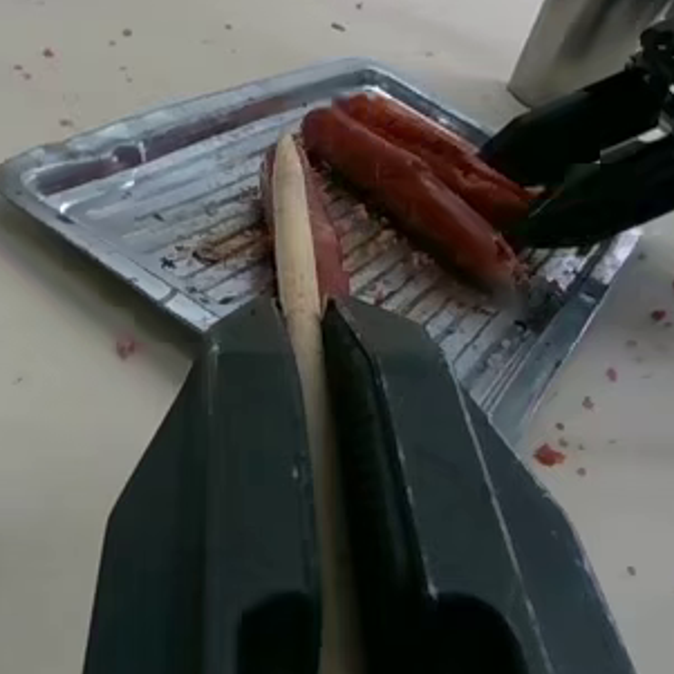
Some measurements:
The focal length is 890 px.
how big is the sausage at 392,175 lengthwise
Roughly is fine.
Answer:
About 3 in
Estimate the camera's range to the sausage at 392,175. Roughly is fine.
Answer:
About 11 in
